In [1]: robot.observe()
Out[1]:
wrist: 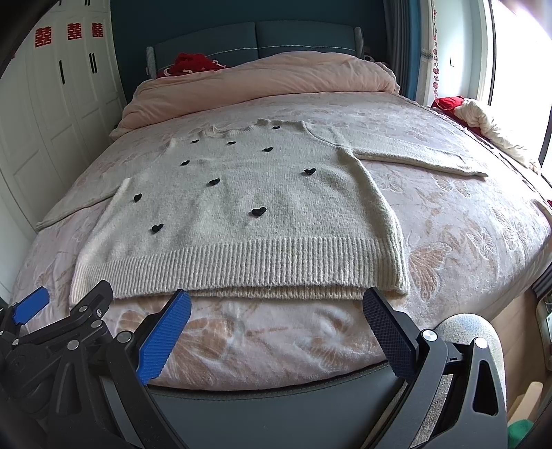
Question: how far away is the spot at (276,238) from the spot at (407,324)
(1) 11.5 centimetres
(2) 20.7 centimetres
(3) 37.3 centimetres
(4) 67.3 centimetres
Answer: (2)

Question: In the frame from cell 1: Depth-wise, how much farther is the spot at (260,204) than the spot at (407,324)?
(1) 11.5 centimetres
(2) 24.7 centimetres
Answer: (2)

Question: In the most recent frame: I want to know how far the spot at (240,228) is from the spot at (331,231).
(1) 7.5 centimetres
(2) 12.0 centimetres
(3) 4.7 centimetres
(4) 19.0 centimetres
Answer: (2)

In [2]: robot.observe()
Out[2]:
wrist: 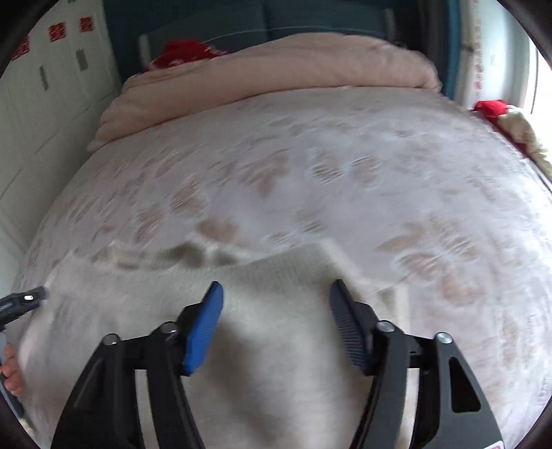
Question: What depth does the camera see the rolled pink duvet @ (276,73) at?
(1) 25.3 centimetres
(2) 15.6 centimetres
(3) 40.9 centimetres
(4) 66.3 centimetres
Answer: (4)

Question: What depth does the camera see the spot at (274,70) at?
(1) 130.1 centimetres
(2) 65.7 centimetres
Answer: (2)

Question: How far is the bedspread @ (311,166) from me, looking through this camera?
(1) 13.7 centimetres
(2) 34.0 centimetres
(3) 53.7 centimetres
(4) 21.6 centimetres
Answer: (2)

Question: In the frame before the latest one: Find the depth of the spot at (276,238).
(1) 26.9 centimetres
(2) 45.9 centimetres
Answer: (1)

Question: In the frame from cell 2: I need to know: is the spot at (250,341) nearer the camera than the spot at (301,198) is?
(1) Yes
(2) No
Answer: (1)

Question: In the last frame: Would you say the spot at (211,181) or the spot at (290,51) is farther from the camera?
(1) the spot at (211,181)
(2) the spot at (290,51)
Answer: (2)

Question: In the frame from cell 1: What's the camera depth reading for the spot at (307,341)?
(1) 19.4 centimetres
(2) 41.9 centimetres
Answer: (1)

